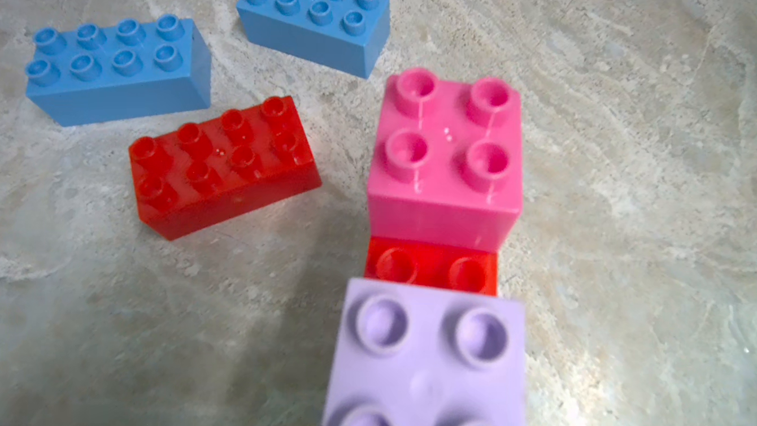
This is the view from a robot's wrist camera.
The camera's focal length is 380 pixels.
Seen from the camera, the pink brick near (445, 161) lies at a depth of 7.3 cm.
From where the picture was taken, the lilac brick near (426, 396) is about 5.7 cm away.
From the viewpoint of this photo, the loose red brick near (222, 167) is 14.2 cm away.
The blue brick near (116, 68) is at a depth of 15.1 cm.
